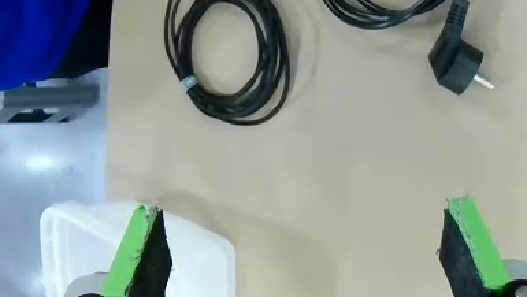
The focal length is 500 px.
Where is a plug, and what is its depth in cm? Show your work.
Location: (455, 62)
Opposite edges: (428, 58), (470, 44)
Size in the image = sqrt((470 - 428)^2 + (58 - 44)^2) = 44 px
Physical size: about 3.2 cm
Distance = focal length * physical size / size in the image = 500 * 3.2 / 44 = 36.4 cm
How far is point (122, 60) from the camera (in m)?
0.55
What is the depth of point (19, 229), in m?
2.37
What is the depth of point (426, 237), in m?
0.40
